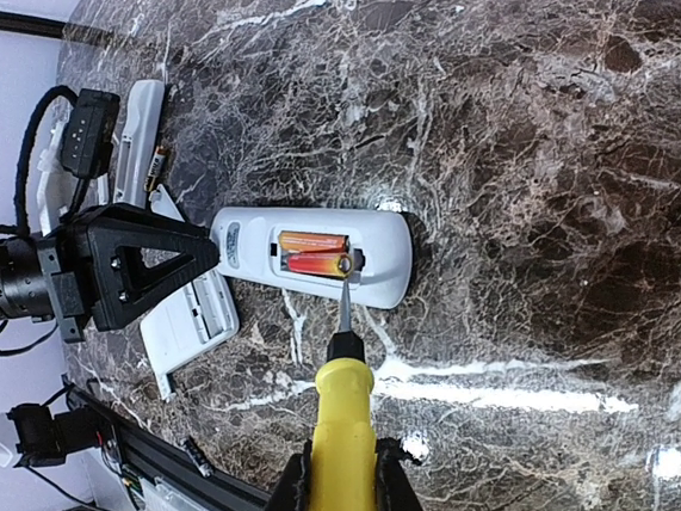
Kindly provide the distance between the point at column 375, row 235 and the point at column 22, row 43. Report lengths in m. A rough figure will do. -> Around 0.91 m.
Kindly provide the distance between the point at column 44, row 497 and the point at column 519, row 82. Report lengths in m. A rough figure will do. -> Around 0.95 m.
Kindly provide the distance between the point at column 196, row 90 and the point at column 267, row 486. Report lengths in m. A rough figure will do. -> Around 0.31 m.
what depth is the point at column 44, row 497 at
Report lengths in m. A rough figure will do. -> Its depth is about 0.56 m.
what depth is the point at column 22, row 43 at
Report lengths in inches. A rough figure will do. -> It's 23 in away.
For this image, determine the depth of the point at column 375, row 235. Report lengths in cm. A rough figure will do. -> Its depth is about 18 cm.
